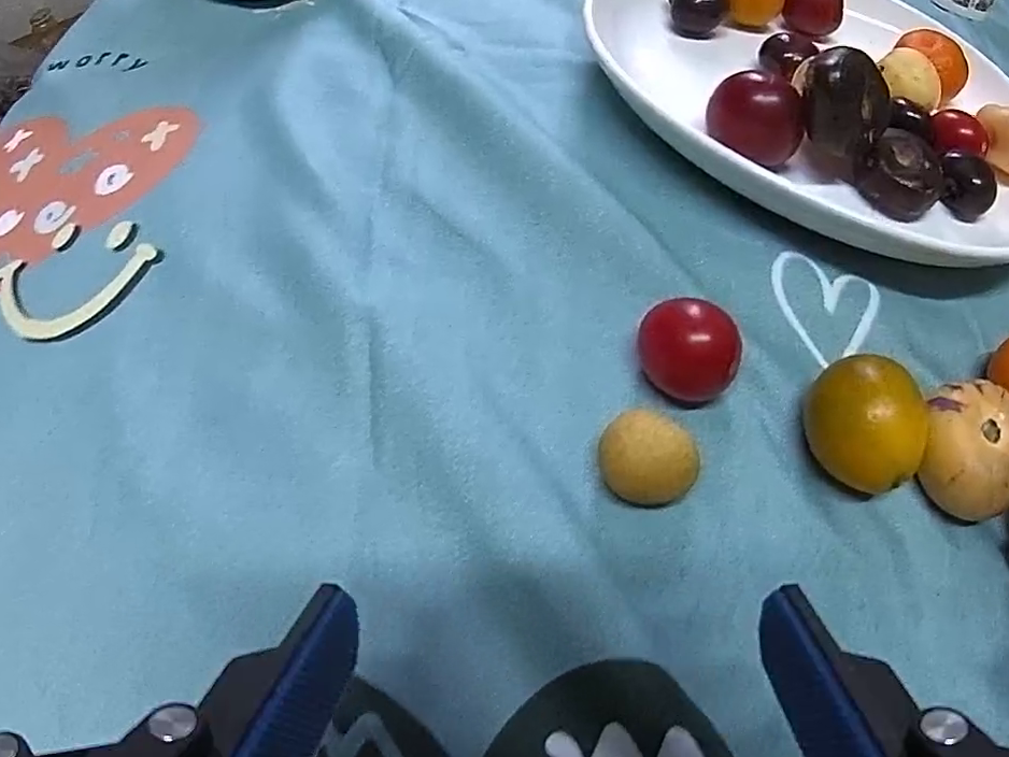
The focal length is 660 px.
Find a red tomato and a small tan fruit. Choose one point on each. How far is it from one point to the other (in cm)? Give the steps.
Red tomato: at (688, 350), depth ≈ 18.3 cm
Small tan fruit: at (649, 457), depth ≈ 16.9 cm
Gap in the image plane ≈ 3.2 cm
Depth gap = 18.3 - 16.9 = 1.4 cm
Straight-line distance = sqrt(gap in the image plane^2 + depth gap^2) = sqrt(3.2^2 + 1.4^2) = 3.5 cm
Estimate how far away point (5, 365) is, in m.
0.177
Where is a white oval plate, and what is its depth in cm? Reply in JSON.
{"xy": [665, 59], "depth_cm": 27.9}
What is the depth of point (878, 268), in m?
0.228
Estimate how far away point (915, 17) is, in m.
0.305
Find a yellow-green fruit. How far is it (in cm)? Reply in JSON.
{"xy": [866, 422], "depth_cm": 16.9}
